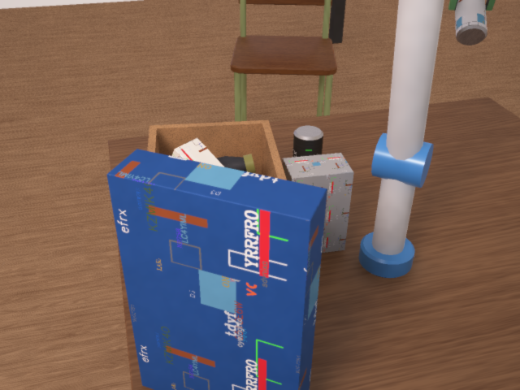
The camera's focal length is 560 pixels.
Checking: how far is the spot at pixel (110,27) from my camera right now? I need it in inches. 165.6 inches
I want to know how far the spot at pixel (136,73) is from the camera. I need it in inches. 135.2 inches
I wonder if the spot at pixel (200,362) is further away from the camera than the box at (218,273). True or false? true
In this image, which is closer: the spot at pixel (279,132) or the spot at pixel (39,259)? the spot at pixel (279,132)
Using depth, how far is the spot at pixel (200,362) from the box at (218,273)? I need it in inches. 5.7 inches
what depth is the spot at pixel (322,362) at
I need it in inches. 29.0 inches
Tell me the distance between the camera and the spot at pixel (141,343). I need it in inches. 25.8 inches
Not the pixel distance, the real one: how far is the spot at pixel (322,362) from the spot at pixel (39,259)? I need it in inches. 59.1 inches
